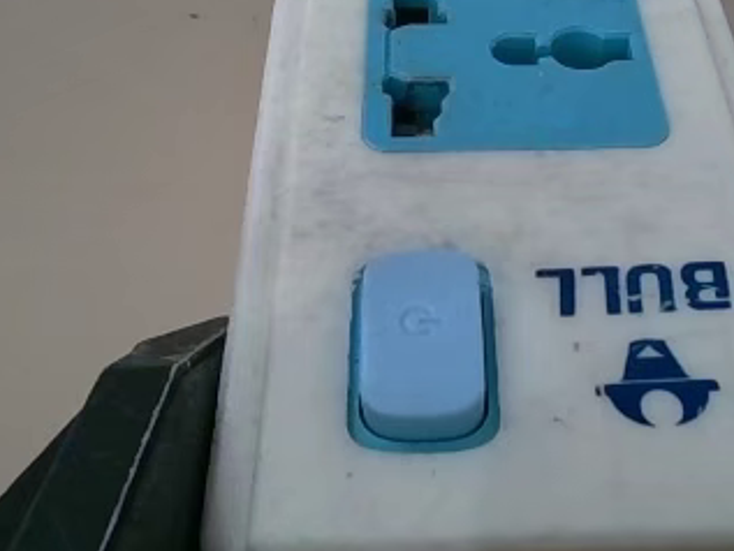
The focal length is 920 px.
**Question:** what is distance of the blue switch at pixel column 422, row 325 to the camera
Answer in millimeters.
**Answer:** 77 millimeters

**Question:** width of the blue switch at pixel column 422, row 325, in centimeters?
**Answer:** 1.1 centimeters

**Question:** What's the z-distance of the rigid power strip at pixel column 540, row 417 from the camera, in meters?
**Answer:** 0.075 meters

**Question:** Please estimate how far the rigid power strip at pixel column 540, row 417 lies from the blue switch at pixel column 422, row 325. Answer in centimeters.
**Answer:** 1.2 centimeters

